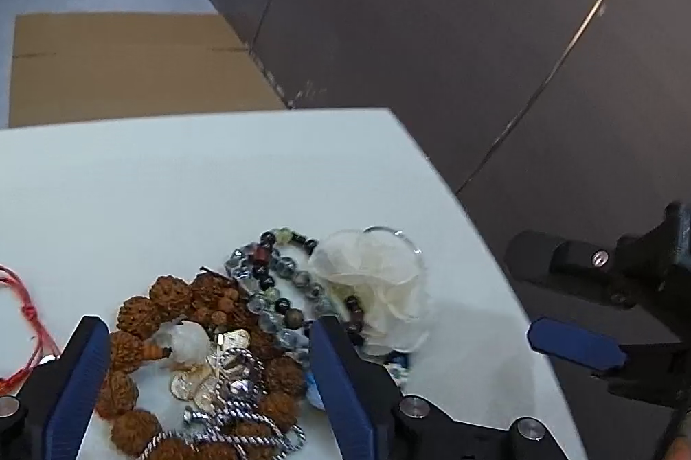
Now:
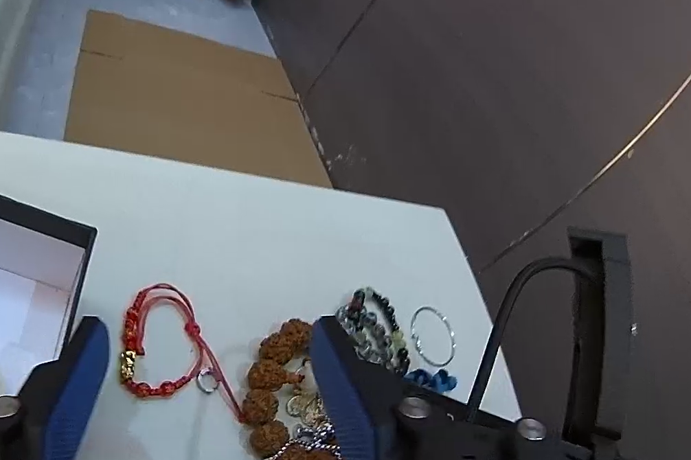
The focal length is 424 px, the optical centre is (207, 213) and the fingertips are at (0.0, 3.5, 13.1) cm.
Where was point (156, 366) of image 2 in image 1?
out of view
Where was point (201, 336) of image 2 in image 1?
[38, 319]
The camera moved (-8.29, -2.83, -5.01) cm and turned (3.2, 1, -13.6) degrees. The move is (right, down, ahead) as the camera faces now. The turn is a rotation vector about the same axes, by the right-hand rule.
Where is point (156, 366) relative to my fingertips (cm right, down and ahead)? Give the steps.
Same point in image 1: out of view, so can't triangulate
Depth by eye ≈ 20.0 cm
Right of the camera ≈ -2.5 cm
Down from the camera ≈ 7.6 cm
Offset = (right, down, depth) - fingertips = (-2.5, 7.6, 20.0) - (0.0, 3.5, 13.1) = (-2.5, 4.1, 6.9) cm
Between the fingers? no
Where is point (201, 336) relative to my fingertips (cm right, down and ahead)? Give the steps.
Same point in image 1: (38, 319)
Lens distortion: large, but it mostly cancels out here
Corrected for the turn = (38, 319) rotated by (-3.2, -1, 13.6) degrees = (4, 300)
Shift in x = 4 - 201 = -197 px
Pixels from centre = 4 - 207 = -203 px
Depth = (focal length · move right - pixels from centre · move ahead) / shift = (424 · (-8.29) - (-203) · (-5.01)) / (-197) = (-3514.96 - 1017.03) / (-197) = -4531.99 / (-197) = 23.0 cm
Right of the camera ≈ -0.3 cm
Down from the camera ≈ 6.9 cm
Offset = (right, down, depth) - fingertips = (-0.3, 6.9, 23.0) - (0.0, 3.5, 13.1) = (-0.3, 3.4, 9.9) cm
Between the fingers? no
